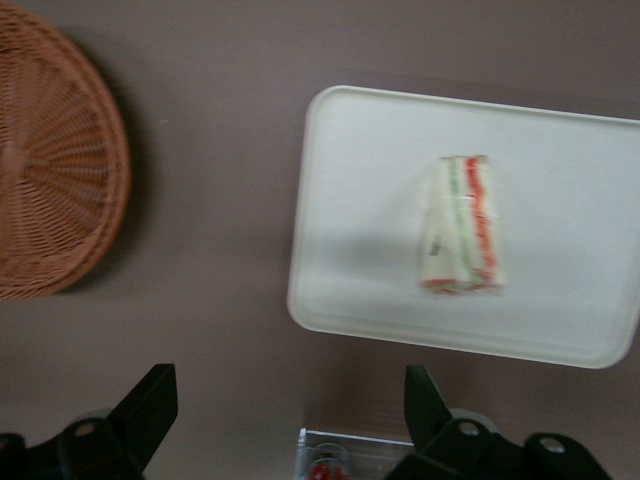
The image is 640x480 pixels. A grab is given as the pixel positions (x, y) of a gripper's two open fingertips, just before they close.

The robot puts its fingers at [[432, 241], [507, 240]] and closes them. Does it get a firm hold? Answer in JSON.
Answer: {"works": true}

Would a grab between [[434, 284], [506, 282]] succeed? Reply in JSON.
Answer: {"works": false, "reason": "off_balance"}

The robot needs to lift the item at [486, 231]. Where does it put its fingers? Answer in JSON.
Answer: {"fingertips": [[437, 231], [500, 230]]}

